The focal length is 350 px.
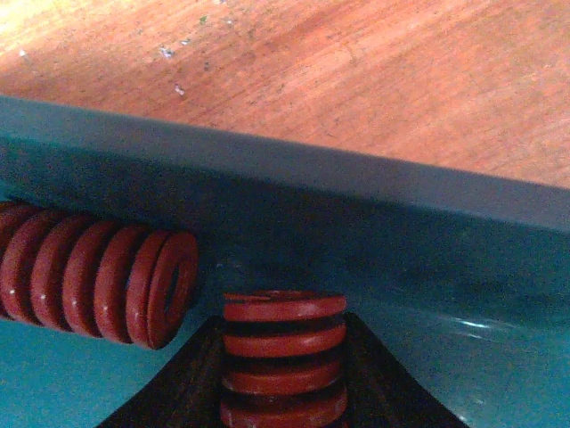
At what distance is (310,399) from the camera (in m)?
0.07

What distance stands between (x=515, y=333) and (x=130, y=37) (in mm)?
153

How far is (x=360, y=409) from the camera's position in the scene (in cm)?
7.0

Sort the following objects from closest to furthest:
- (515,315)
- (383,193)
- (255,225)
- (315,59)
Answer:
(383,193), (255,225), (515,315), (315,59)

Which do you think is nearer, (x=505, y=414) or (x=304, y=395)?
(x=304, y=395)

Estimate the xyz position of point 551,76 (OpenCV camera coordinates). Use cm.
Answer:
(8.7, -4.4, 11.0)

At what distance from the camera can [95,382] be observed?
99 millimetres

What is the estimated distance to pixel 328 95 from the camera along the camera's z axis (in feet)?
0.37

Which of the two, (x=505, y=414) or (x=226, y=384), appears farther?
(x=505, y=414)

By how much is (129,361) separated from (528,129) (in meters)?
0.14

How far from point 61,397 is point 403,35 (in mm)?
154

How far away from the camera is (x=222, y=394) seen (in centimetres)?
8.0

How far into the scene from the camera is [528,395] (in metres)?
0.09

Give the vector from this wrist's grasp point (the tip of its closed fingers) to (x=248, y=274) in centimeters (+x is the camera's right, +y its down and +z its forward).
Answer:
(-1.1, -1.5, 0.6)

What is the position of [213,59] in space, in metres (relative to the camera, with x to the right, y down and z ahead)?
(-0.023, -0.051, 0.116)

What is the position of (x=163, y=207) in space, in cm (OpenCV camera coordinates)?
(-2.3, -0.1, 6.6)

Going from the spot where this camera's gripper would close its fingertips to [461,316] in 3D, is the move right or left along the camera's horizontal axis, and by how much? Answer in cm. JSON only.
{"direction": "right", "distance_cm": 5.0}

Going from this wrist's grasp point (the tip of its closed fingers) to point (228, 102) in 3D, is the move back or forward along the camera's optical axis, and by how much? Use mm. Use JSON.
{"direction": "forward", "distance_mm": 18}

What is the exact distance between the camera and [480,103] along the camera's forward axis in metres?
0.11

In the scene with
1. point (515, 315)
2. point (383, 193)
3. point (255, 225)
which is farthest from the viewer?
point (515, 315)

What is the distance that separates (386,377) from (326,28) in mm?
106

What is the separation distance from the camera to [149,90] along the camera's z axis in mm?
115

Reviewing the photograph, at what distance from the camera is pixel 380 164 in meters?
0.04

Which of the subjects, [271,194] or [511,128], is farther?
[511,128]

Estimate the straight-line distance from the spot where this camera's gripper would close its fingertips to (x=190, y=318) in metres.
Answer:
0.03

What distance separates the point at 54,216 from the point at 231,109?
0.06m

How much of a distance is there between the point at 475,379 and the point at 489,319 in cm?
1.7
